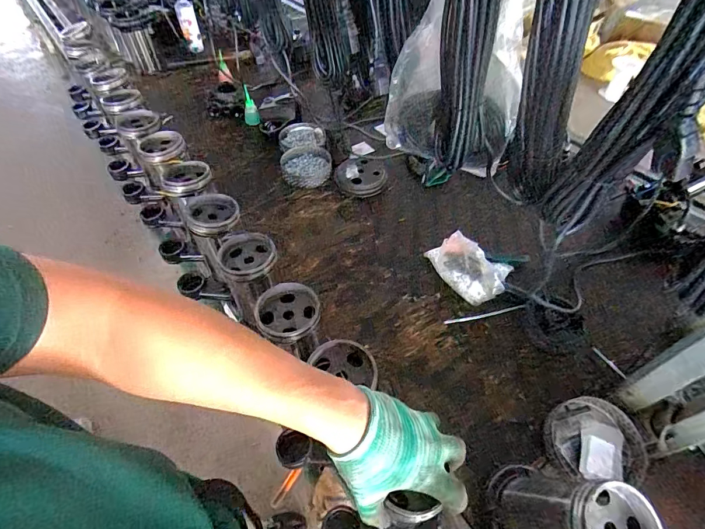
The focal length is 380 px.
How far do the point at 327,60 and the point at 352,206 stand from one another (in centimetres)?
33.9

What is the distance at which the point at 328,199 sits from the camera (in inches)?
38.41

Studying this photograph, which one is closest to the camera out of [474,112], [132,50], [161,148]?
[474,112]

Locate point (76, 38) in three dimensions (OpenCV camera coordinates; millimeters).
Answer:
(-800, -656, 1107)

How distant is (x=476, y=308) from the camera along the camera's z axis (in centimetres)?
75.5

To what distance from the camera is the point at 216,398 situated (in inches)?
13.54

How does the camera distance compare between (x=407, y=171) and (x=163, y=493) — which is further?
(x=407, y=171)

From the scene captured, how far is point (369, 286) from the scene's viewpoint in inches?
31.24

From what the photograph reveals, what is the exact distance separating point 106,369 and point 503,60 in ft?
1.732

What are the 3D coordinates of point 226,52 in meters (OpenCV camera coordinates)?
(-0.485, -0.813, 1.467)

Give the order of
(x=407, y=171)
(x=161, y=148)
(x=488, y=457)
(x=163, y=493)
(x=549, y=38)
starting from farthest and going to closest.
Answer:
(x=407, y=171) → (x=161, y=148) → (x=488, y=457) → (x=549, y=38) → (x=163, y=493)

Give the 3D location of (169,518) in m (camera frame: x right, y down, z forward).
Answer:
(-0.149, 0.207, 0.310)

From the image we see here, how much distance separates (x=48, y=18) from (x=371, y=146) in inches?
68.45

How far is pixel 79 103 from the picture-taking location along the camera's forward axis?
117.4 cm

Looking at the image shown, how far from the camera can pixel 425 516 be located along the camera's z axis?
383 mm

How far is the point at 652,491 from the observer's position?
1.842ft

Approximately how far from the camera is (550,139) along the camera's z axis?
1.436ft

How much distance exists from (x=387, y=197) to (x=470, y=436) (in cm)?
59.0

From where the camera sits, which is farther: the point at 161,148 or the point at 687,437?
the point at 161,148

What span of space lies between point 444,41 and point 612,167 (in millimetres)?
254

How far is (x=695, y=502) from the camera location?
0.552m

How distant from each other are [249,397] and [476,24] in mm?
472

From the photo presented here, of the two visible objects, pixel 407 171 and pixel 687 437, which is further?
pixel 407 171
